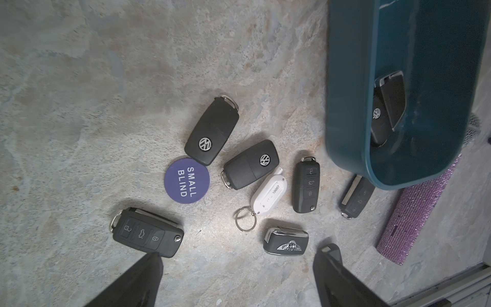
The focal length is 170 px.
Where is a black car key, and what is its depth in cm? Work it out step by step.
Location: (215, 125)
Endpoints: (199, 120), (227, 138)
Span in pixels = √((227 − 199)² + (138 − 120)²) = 33 px
Physical span ≈ 3.2 cm
Depth = focal length × physical span ÷ span in pixels = 170 × 3.2 ÷ 33 = 16.5 cm
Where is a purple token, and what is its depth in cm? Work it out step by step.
Location: (186, 179)
Endpoints: (167, 169), (205, 193)
Span in pixels = √((205 − 167)² + (193 − 169)²) = 45 px
Physical span ≈ 4.6 cm
Depth = focal length × physical span ÷ span in pixels = 170 × 4.6 ÷ 45 = 17.4 cm
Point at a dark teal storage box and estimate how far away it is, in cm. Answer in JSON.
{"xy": [425, 39], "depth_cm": 22.9}
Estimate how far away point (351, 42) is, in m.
0.17
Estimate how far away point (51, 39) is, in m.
0.13
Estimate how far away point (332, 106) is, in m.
0.20
